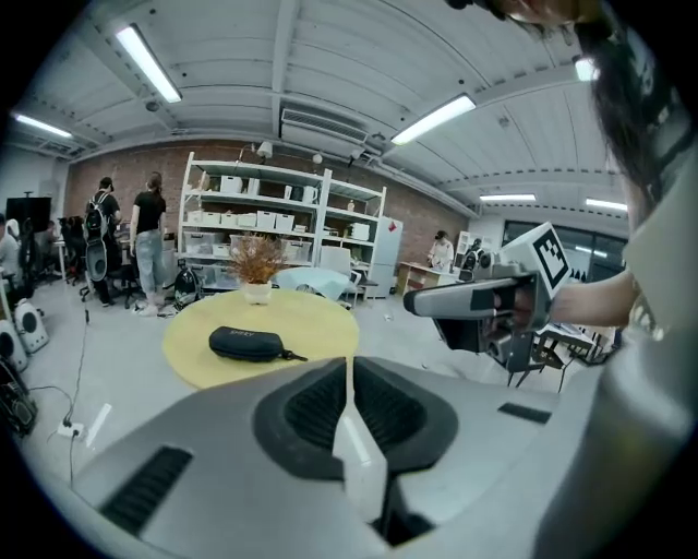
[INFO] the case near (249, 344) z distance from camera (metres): 0.3
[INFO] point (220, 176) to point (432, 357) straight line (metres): 3.6
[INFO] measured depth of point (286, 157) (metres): 2.3
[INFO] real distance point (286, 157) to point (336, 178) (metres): 0.9
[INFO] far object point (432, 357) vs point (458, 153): point (458, 153)
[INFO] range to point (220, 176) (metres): 1.8
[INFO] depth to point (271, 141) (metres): 2.0
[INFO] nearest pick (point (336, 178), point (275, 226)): point (275, 226)
